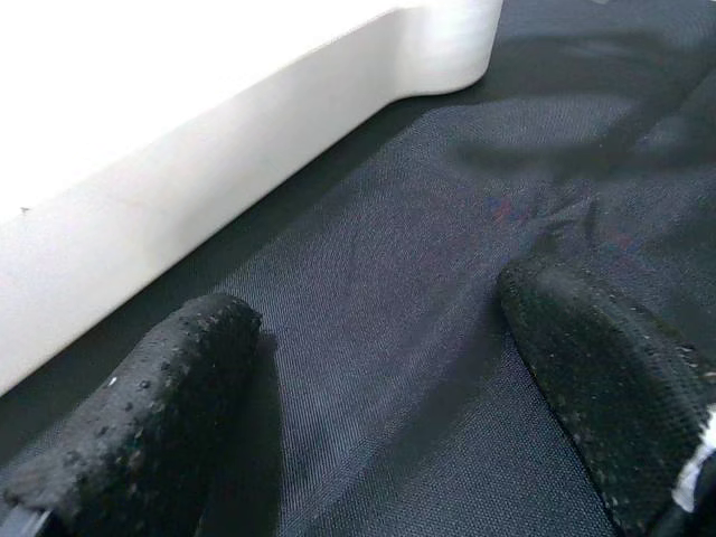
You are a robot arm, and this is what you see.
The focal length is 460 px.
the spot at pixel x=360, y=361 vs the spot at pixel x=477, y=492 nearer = the spot at pixel x=477, y=492
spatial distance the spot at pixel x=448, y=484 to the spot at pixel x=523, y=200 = 8.6 centimeters
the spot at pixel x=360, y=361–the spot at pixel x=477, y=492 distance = 3.6 centimeters
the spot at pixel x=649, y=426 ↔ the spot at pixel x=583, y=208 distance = 8.7 centimeters
